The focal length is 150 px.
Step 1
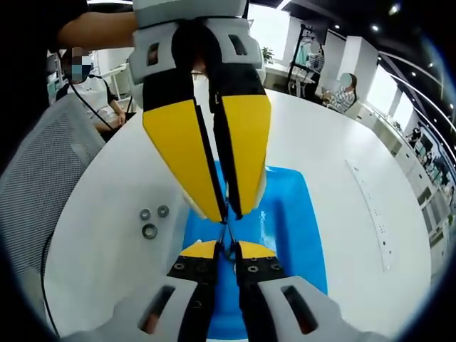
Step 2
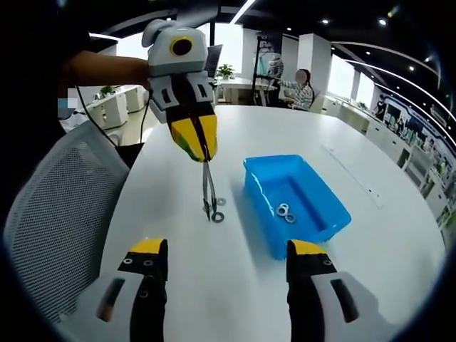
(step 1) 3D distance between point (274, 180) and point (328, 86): 4.111m.
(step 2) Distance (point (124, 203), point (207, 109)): 0.218m.
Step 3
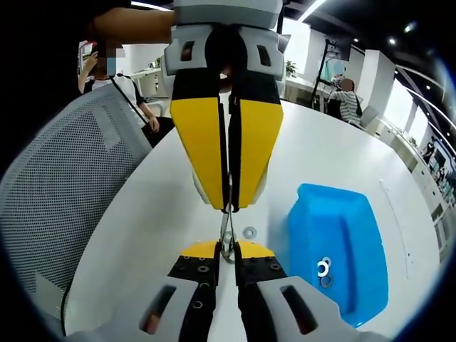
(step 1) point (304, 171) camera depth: 0.252m.
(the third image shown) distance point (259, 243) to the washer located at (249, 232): 0.017m.
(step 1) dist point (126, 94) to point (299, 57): 3.446m.
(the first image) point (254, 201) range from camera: 0.059m.
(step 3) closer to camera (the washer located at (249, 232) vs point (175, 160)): The washer located at (249, 232).
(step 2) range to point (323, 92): 3.183m.
